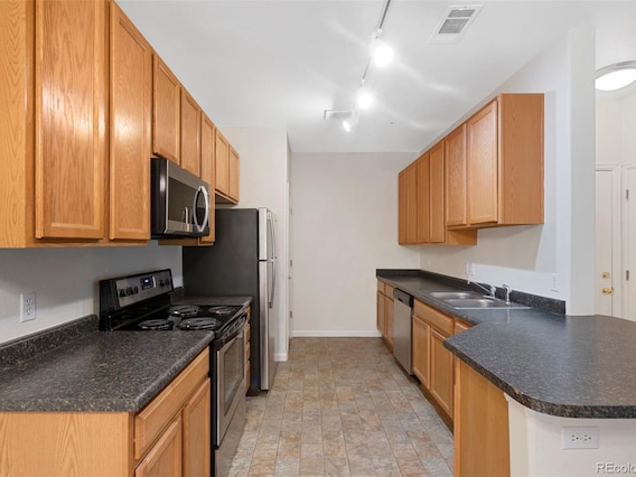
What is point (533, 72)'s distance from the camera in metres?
2.48

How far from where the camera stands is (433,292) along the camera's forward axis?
3315 millimetres

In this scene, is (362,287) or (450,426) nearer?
(450,426)

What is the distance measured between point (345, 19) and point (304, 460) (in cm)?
280

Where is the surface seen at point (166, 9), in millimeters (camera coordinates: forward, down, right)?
(1934, -1333, -885)

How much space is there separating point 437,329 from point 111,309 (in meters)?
2.33

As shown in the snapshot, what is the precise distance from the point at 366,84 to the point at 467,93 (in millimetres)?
974

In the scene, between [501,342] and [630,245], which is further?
[630,245]

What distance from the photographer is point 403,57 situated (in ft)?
8.06

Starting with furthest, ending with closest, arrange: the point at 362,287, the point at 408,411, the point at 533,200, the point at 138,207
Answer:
the point at 362,287
the point at 408,411
the point at 533,200
the point at 138,207

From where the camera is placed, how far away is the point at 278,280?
387cm

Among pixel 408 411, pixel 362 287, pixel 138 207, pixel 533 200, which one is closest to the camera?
pixel 138 207

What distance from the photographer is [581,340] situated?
1642 mm

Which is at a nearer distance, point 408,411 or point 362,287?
point 408,411

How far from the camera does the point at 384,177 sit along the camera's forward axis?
16.9ft

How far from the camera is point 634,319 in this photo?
3.22m

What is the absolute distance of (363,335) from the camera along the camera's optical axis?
16.6 feet

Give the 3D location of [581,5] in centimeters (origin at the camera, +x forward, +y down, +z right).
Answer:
(192, -131, 148)

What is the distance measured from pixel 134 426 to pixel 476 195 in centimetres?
260

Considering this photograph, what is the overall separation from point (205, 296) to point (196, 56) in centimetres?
197

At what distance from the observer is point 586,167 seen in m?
2.12

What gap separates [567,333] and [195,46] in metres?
2.87

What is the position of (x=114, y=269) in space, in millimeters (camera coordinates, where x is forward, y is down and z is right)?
(2058, 192, -1265)
